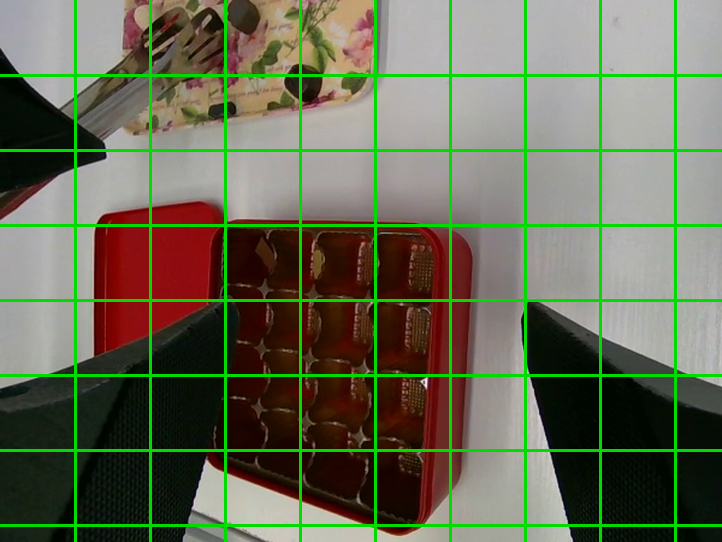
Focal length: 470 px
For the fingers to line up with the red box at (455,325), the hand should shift 4.5cm right.
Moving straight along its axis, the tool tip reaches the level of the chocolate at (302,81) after 25.4cm.
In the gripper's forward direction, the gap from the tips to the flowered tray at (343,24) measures 28.6cm.
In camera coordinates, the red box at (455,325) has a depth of 29.0cm.
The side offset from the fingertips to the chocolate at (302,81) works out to 6.4cm left.
